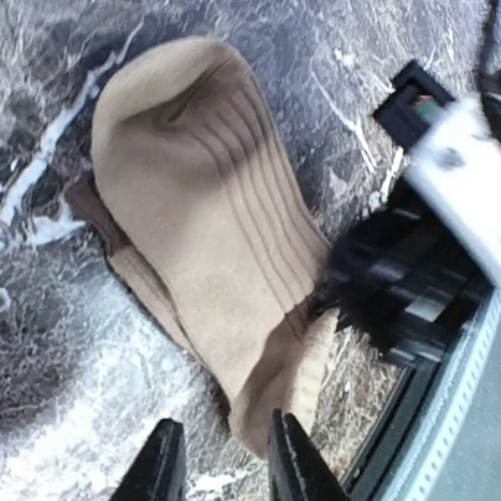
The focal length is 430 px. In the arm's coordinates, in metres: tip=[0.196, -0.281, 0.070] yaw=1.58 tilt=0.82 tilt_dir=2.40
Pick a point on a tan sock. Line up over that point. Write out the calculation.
Tan sock: pixel (218, 246)
Where the gripper would land: (122, 377)
Error right in the image ≈ 0.036 m
Error up in the image ≈ 0.047 m
Image right, in the arm's axes = (cos(yaw), sin(yaw)) = (cos(1.58), sin(1.58)) = (-0.009, 1.000)
Image up, in the arm's axes = (-sin(yaw), cos(yaw)) = (-1.000, -0.009)
Move = error right × image right + error up × image up = 0.036 × (-0.009, 1.000) + 0.047 × (-1.000, -0.009) = (-0.047, 0.036) m
New position = tip + move = (0.196, -0.281) + (-0.047, 0.036) = (0.149, -0.245) m
Length of the move = √((-0.047)² + 0.036²) = 0.059 m
Lined up to begin with (within 0.02 m)? 0.059 ≥ 0.02, so no
